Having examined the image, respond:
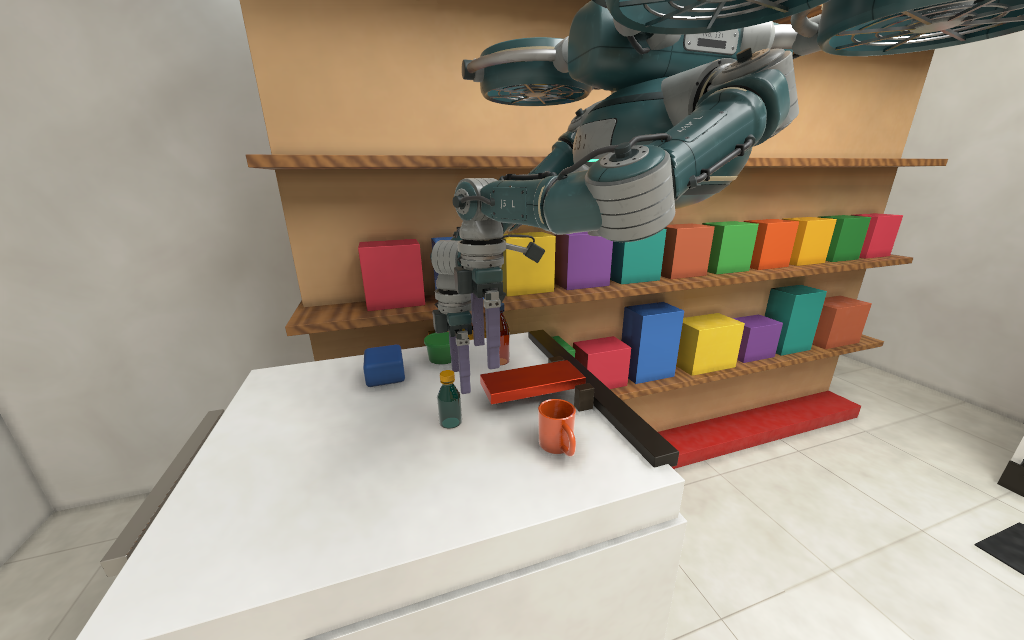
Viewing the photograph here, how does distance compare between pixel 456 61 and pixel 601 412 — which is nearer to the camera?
pixel 601 412

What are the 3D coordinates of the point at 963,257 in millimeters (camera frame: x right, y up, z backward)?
(2696, 373, -2301)

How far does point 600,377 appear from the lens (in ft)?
5.20

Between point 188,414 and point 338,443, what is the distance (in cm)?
148.1

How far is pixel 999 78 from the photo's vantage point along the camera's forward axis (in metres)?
2.09

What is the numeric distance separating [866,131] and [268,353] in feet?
9.52

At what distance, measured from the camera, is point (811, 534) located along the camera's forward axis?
1.50 m

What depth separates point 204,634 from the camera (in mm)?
434

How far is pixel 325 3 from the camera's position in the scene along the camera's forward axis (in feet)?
3.38

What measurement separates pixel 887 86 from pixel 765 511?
195.5cm

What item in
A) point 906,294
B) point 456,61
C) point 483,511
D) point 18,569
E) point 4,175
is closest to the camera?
point 483,511

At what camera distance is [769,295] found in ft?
6.31

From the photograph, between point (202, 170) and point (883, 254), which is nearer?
point (202, 170)

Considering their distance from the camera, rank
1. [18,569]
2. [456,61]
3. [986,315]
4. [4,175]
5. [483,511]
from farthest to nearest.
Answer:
[986,315] → [18,569] → [4,175] → [456,61] → [483,511]

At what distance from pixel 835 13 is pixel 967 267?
2.94 meters

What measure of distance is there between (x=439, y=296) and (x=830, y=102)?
2.01 meters

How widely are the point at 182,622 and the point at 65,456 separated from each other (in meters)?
1.90

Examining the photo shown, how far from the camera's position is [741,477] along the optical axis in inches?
70.60

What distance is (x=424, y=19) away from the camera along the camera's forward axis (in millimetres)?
1110

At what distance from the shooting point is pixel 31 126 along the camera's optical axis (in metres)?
1.26

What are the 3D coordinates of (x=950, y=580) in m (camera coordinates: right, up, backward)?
(1.513, -0.899, -1.329)

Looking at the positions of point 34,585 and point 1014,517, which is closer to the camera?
point 34,585

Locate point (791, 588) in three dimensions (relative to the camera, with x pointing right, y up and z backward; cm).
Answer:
(95.0, -91.2, -130.9)
